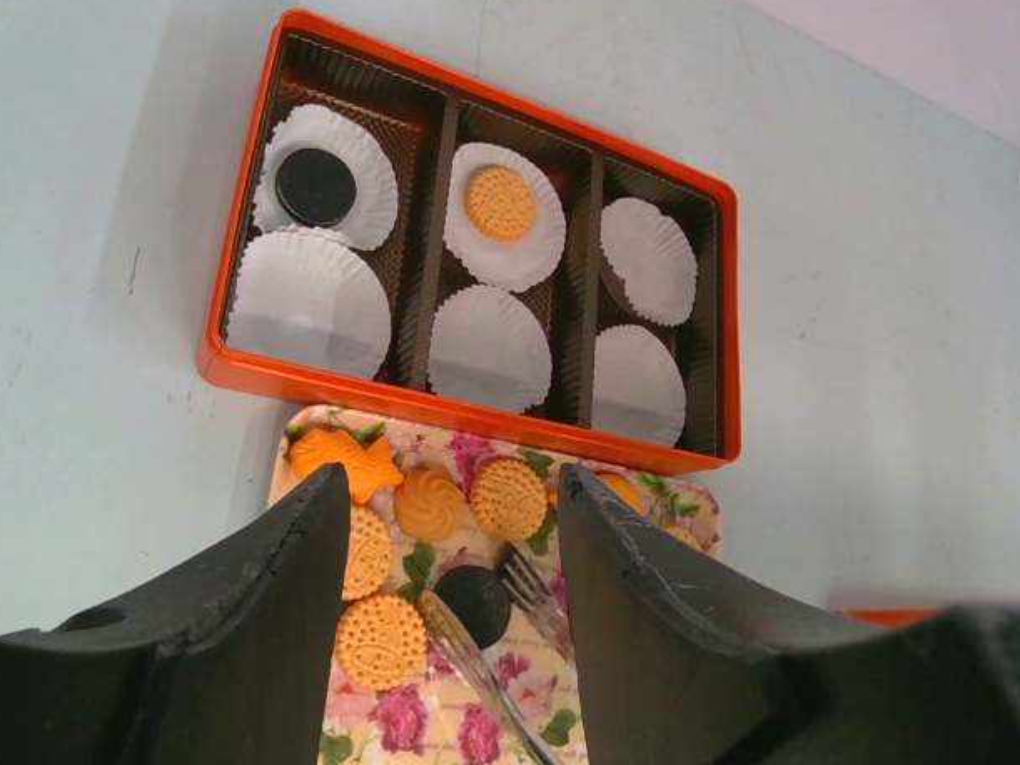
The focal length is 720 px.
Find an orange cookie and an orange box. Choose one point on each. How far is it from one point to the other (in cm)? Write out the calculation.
Orange cookie: pixel (379, 648), depth ≈ 36.9 cm
Orange box: pixel (428, 107), depth ≈ 43.3 cm
Gap in the image plane ≈ 30.5 cm
Depth gap = 43.3 - 36.9 = 6.4 cm
Total distance = √(gap in the image plane² + depth gap²) = √(30.5² + 6.4²) = 31.2 cm
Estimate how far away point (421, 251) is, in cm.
40.0
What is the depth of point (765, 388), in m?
0.545
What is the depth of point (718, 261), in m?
0.490
